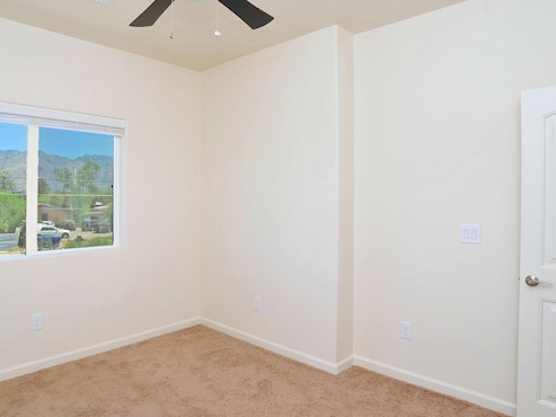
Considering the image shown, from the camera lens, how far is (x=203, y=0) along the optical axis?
1.88 m

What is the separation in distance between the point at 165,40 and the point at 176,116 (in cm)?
87

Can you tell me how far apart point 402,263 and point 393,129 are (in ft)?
3.34

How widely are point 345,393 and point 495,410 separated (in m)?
0.92

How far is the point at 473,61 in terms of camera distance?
2776 millimetres

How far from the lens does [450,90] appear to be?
113 inches

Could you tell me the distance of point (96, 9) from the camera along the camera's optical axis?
2.72 m

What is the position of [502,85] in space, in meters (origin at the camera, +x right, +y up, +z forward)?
(1.42, 0.79, 2.68)

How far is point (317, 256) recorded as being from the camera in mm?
3279

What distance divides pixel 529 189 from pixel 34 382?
11.5ft

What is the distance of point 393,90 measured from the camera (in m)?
3.14

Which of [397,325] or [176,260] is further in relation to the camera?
[176,260]

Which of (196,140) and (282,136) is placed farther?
(196,140)

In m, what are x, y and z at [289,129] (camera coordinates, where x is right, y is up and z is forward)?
(0.09, 0.68, 3.45)

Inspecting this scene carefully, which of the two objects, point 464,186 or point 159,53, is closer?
point 464,186

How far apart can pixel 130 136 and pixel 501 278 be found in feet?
10.3

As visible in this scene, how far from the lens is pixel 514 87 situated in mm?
2633

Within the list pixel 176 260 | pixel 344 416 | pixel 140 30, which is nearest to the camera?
pixel 344 416

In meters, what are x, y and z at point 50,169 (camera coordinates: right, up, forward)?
(-1.92, 0.33, 3.25)

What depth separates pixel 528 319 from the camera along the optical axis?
245 cm

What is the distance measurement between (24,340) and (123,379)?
0.83m

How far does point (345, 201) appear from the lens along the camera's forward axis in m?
3.24

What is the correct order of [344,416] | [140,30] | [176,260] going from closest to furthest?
[344,416] < [140,30] < [176,260]
